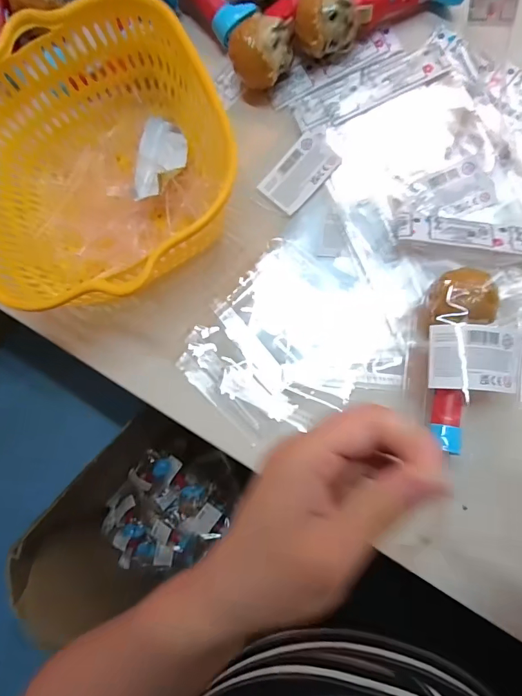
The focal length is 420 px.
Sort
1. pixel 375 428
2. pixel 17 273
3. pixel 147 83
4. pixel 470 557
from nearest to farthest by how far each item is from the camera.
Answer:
pixel 375 428 < pixel 470 557 < pixel 17 273 < pixel 147 83

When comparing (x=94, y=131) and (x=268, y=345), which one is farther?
(x=94, y=131)

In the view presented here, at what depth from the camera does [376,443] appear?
0.590 feet

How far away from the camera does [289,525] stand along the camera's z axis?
6.79 inches

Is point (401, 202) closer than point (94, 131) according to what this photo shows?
Yes

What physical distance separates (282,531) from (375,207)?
257 millimetres

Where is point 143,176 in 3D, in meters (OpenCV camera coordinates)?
(-0.092, -0.132, 0.348)

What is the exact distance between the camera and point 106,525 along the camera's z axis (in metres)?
0.945

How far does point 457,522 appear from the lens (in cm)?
28.2

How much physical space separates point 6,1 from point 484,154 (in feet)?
1.401

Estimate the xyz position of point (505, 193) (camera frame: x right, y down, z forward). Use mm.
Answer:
(180, -111, 322)

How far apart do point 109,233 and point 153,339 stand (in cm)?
9.0

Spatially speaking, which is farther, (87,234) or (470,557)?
(87,234)

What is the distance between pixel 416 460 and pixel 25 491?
1.548 m

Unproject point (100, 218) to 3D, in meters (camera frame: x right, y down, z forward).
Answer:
(-0.130, -0.102, 0.356)

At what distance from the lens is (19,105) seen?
0.354 metres

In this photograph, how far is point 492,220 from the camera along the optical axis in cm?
31.8

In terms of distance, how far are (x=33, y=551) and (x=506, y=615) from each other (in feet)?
2.434

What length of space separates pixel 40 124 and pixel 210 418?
0.280 meters

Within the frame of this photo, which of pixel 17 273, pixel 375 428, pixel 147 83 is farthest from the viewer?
pixel 147 83

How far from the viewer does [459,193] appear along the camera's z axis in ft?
1.069

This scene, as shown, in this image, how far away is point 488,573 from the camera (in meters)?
0.266

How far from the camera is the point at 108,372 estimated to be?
343 mm
